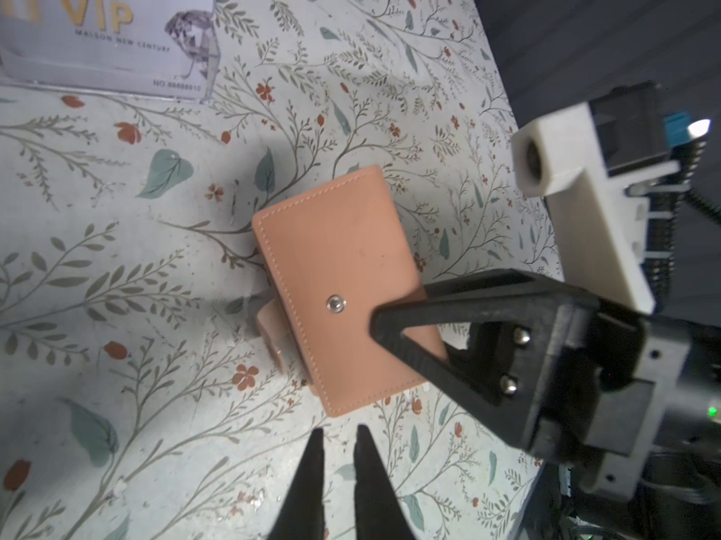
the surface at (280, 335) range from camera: 15.5 cm
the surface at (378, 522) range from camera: 6.1 cm
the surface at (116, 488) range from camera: 12.2 cm
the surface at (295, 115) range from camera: 22.8 cm
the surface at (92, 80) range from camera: 14.2 cm
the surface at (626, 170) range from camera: 13.0 cm
